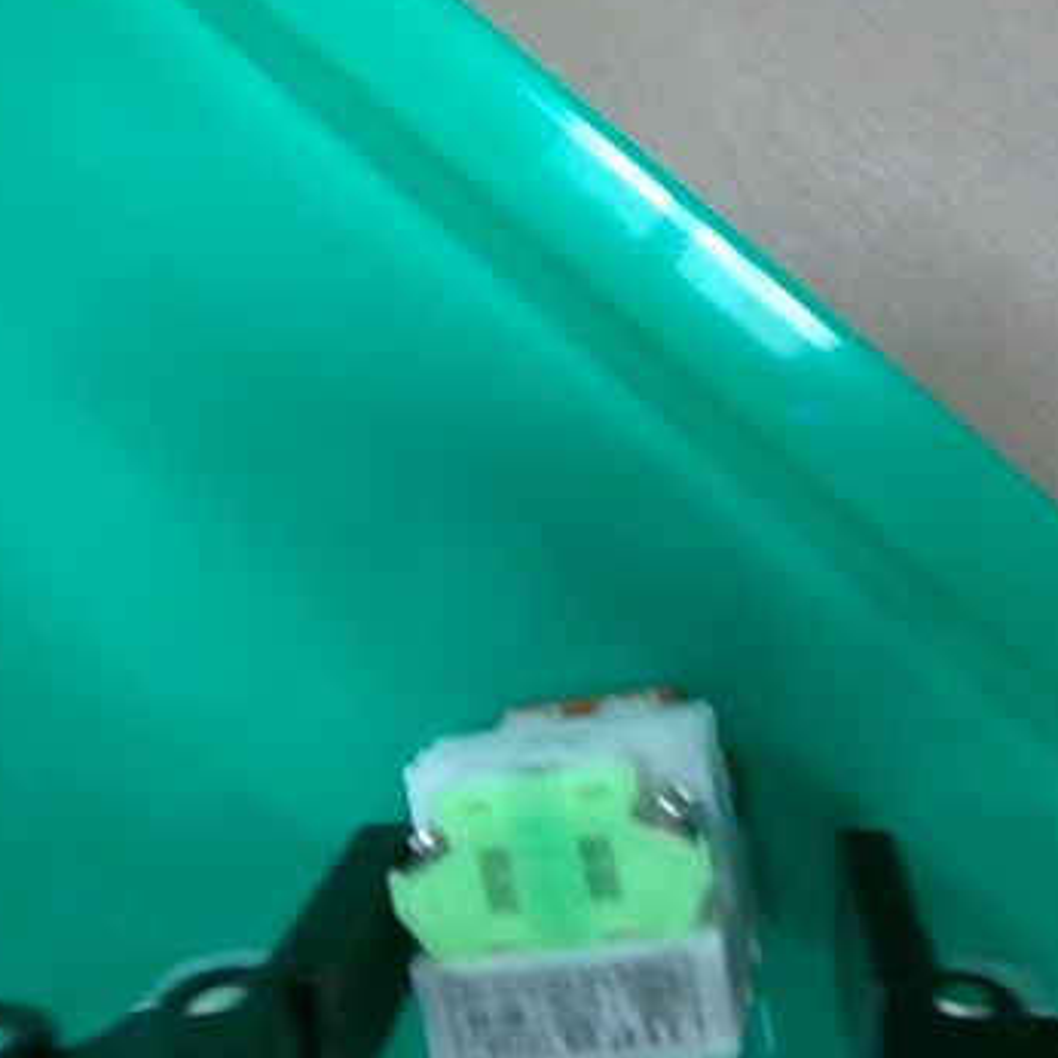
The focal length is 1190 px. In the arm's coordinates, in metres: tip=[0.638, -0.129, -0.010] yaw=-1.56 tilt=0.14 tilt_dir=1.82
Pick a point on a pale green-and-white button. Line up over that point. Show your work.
Pale green-and-white button: pixel (564, 894)
Spot straight below the gripper: (623, 886)
Gap right in the picture ~ 0.001 m
Gap up in the picture ~ 0.017 m
Picture right, in the arm's axes = (cos(yaw), sin(yaw)) = (cos(-1.56), sin(-1.56)) = (0.011, -1.000)
Picture up, in the arm's axes = (-sin(yaw), cos(yaw)) = (1.000, 0.011)
Move = gap right * picture right + gap up * picture up = 0.001 * (0.011, -1.000) + 0.017 * (1.000, 0.011) = (0.017, -0.001) m
Goal = tip + move = (0.638, -0.129) + (0.017, -0.001) = (0.655, -0.130) m
Length of the move = sqrt(0.017**2 + (-0.001)**2) = 0.017 m
Lined up before the move (within 0.02 m)? 0.017 < 0.02, so yes
